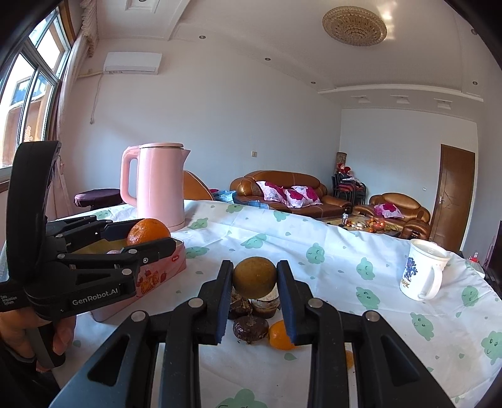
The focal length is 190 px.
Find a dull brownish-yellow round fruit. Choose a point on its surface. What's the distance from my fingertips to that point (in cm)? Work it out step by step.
Where the fingertips would meet: pixel (254, 269), depth ≈ 12.9 cm
Dull brownish-yellow round fruit: pixel (255, 275), depth ≈ 10.9 cm
Forward = object depth − fingertip depth = 10.9 − 12.9 = -2.0 cm
Right of the fingertips ≈ 0.0 cm
Down from the fingertips ≈ -0.2 cm
Distance = √(forward² + right² + down²) = √((-2.0)² + 0.0² + (-0.2)²) = 2.0 cm
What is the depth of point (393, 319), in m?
0.20
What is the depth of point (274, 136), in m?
3.19
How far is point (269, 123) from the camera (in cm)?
307.4
